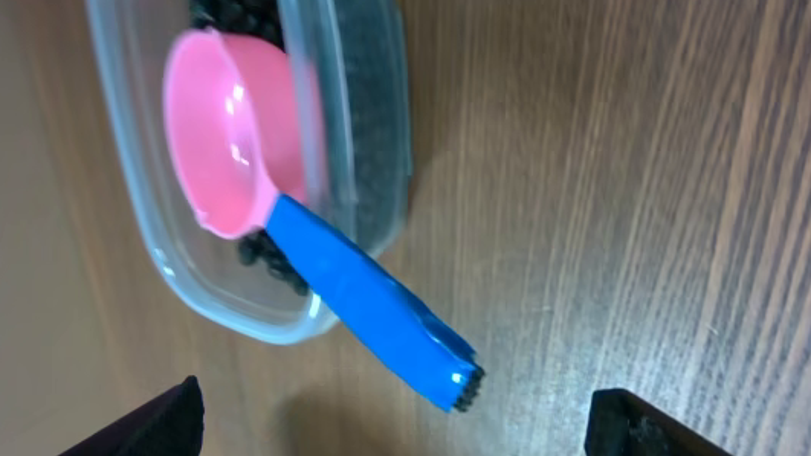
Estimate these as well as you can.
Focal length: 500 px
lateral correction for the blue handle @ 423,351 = right: 0.5 cm
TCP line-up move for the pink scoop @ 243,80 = left: 5.4 cm / up: 4.8 cm
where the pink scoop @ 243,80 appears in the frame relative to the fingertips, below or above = above
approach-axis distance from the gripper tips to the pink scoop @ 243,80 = 9.8 cm
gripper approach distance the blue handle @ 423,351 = 2.9 cm
